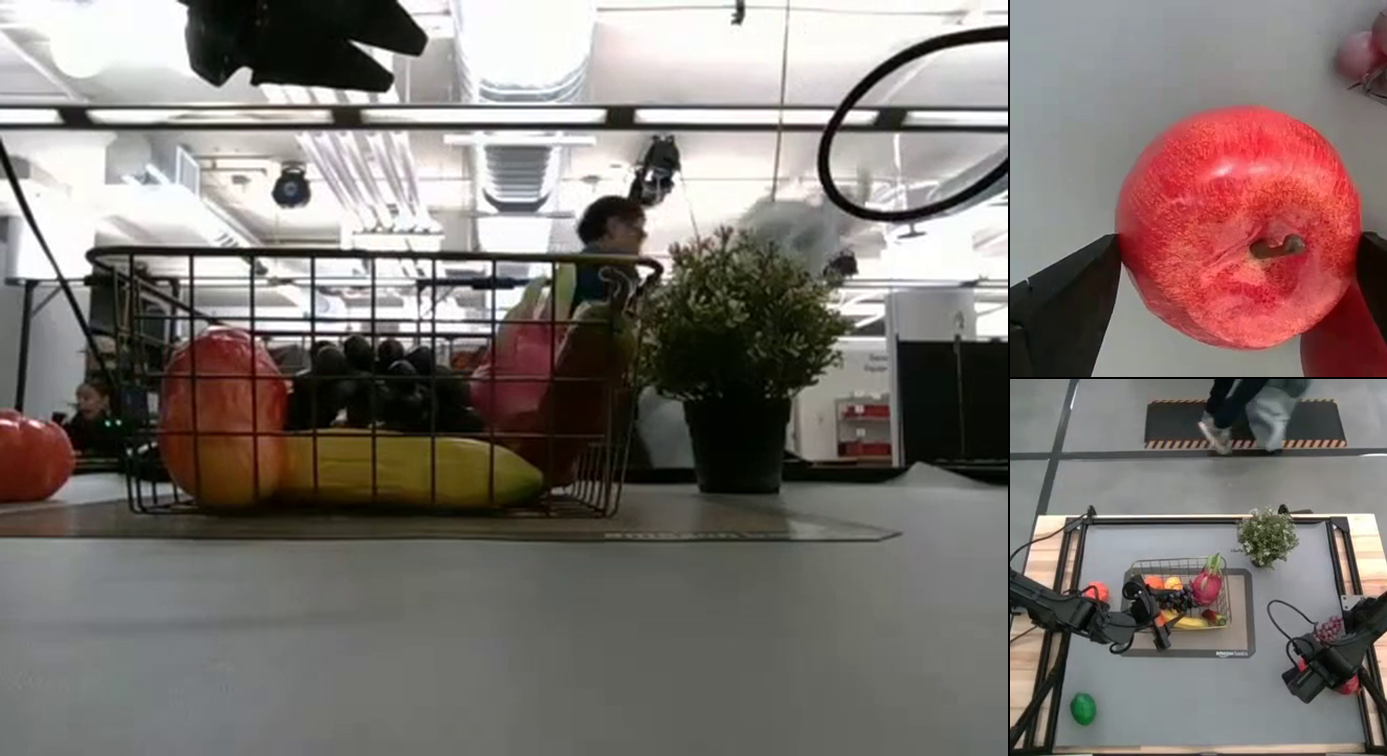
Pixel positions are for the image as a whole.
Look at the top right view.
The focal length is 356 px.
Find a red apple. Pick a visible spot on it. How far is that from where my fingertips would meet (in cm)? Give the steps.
Where the fingertips would meet: pixel (1245, 254), depth ≈ 10.9 cm
Red apple: pixel (1237, 222), depth ≈ 8.9 cm
Ahead = object depth - fingertip depth = 8.9 - 10.9 = -2.0 cm
Right of the fingertips ≈ -0.4 cm
Down from the fingertips ≈ -1.1 cm
Distance = sqrt(ahead^2 + right^2 + down^2) = sqrt((-2.0)^2 + (-0.4)^2 + (-1.1)^2) = 2.3 cm
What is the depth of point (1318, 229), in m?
0.092
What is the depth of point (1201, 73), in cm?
14.0
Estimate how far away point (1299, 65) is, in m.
0.142
